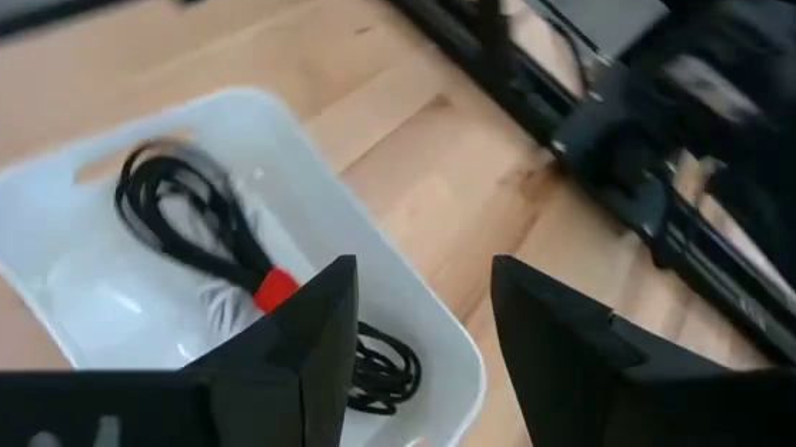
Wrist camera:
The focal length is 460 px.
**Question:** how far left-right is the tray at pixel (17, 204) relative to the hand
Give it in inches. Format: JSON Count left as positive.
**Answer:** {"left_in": 8.1}

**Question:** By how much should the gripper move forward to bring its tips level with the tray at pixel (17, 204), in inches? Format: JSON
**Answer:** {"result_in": 5.0}

